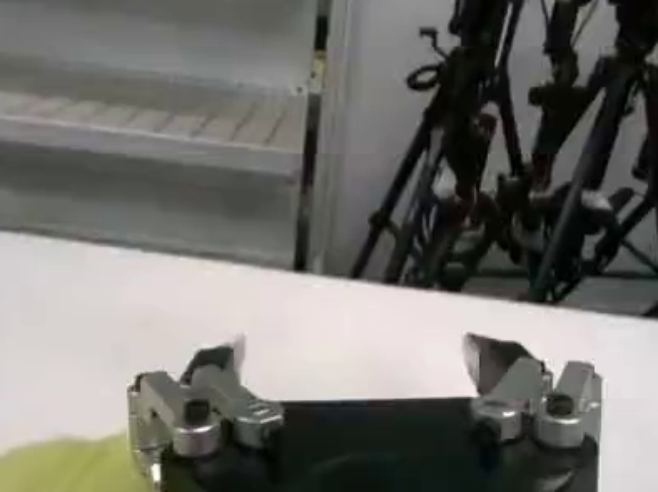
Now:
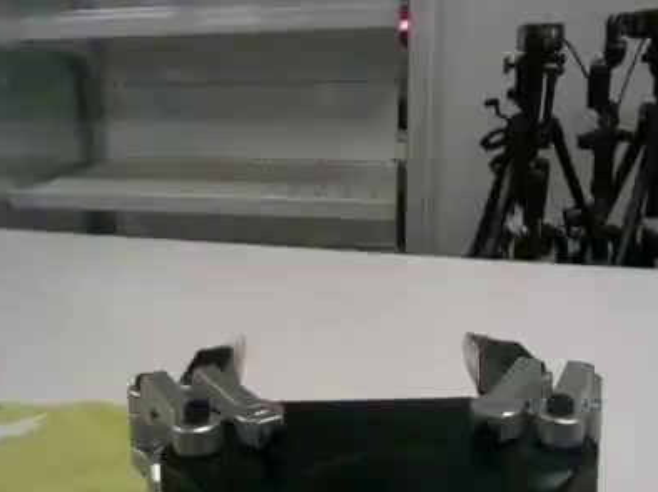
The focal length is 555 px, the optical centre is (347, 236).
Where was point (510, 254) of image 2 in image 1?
[430, 221]
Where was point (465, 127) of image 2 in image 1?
[390, 60]
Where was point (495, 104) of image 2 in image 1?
[432, 34]
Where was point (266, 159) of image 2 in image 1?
[133, 70]
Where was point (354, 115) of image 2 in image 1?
[252, 26]
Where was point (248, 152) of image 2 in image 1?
[108, 59]
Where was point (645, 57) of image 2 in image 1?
out of view
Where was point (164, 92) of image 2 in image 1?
out of view
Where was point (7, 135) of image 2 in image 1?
out of view
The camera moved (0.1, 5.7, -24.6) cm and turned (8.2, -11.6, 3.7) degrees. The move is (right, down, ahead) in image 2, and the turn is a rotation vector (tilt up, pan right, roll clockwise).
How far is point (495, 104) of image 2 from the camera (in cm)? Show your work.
Match in image 1: (432, 34)
Lens distortion: small
Without the rotation = (432, 34) rotated by (-8.2, 11.6, -3.7) degrees = (535, 104)
Parallax in x = 535 - 495 = 40 px
Pixels from centre = 535 - 347 = 188 px
Depth = (focal length * move right - pixels from centre * move ahead) / parallax = (555 * 0.1 - 188 * (-24.6)) / 40 = (55.5 - (-4624.8)) / 40 = 4680.3 / 40 = 117.0 cm
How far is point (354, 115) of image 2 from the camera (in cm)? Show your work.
Match in image 1: (252, 26)
Lens distortion: small
Without the rotation = (252, 26) rotated by (-8.2, 11.6, -3.7) degrees = (357, 118)
Parallax in x = 357 - 354 = 3 px, too small to triangulate
Estimated depth ≈ 141.2 cm
